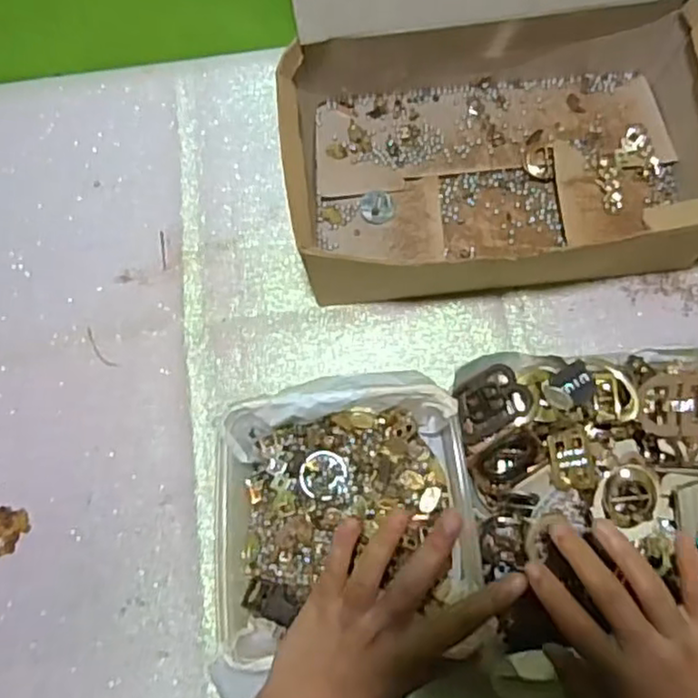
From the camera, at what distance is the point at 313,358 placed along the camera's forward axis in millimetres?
543

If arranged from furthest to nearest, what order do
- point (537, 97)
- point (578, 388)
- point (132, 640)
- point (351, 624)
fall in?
point (537, 97), point (132, 640), point (578, 388), point (351, 624)

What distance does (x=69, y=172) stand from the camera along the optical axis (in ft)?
1.958

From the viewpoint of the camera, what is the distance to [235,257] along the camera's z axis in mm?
569

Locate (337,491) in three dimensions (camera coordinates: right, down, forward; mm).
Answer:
(-7, 93, 466)

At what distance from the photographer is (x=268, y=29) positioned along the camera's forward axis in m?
0.593

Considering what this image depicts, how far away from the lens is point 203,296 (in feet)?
1.844

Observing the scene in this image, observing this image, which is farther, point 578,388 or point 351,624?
point 578,388

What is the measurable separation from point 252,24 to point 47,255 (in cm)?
27.8

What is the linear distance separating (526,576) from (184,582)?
25.1cm

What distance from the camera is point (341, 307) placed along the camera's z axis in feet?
1.816

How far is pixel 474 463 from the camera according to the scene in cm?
44.9

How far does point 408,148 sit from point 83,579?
0.423m

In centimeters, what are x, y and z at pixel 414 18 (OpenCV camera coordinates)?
(5.2, -26.3, 49.7)

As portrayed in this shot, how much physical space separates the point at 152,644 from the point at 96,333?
236 mm

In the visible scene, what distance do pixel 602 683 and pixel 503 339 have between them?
0.247 meters

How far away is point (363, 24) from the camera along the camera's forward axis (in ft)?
1.610

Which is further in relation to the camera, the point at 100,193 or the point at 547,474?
the point at 100,193

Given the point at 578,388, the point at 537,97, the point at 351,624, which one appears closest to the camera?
the point at 351,624

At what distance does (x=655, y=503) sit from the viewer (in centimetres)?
45.9

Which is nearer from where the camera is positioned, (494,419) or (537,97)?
(494,419)

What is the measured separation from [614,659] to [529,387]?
157mm

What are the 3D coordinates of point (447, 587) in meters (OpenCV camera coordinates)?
(0.066, 0.153, 0.457)
